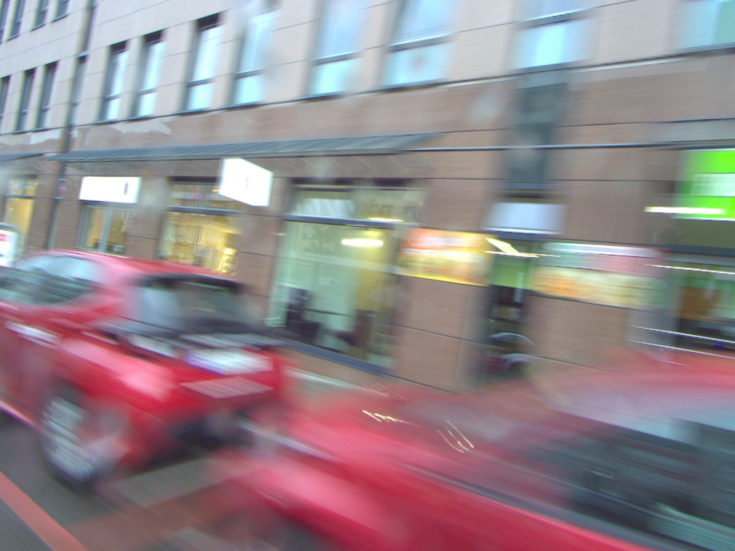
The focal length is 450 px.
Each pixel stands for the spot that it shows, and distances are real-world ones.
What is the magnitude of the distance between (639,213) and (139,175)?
31.8 ft

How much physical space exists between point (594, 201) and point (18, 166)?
15.3 m

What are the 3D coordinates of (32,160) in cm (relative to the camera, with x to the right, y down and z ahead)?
(-1005, -330, 1364)

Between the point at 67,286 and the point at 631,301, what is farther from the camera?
the point at 631,301

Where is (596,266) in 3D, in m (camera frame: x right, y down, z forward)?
(2.52, -0.09, 5.00)

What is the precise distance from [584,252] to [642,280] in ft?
2.09

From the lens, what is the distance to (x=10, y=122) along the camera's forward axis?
14971mm

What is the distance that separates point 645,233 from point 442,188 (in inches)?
95.8

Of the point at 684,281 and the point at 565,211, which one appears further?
the point at 684,281

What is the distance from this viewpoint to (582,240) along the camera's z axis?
509 cm

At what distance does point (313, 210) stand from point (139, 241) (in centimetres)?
406

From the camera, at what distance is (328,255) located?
9041 millimetres

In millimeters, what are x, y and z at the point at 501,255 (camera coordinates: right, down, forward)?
(3793, -540, 12823)

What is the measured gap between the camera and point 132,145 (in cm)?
1059

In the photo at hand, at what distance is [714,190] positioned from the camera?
158 inches

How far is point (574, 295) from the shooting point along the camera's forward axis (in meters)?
5.05

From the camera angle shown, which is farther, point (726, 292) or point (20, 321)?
point (726, 292)

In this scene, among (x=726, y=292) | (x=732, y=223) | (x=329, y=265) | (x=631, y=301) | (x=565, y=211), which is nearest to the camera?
(x=732, y=223)

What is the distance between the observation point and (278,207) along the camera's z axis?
777 cm

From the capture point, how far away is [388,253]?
38.1 ft

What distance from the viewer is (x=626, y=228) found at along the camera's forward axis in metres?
4.86

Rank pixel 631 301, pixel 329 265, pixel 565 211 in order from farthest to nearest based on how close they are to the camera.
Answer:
pixel 329 265, pixel 565 211, pixel 631 301

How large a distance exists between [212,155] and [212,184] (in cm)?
159
